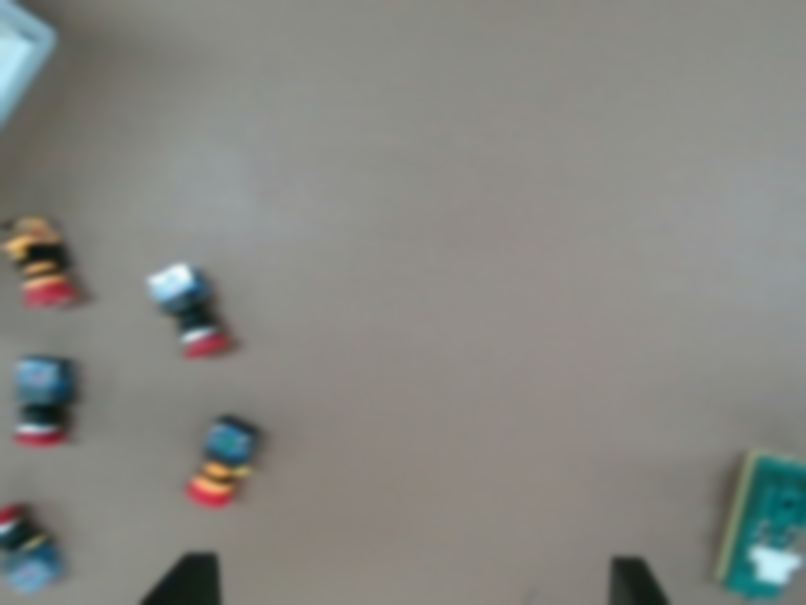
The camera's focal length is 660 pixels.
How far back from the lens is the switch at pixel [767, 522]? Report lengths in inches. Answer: about 21.1 in
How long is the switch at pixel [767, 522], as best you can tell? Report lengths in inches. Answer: about 4.9 in
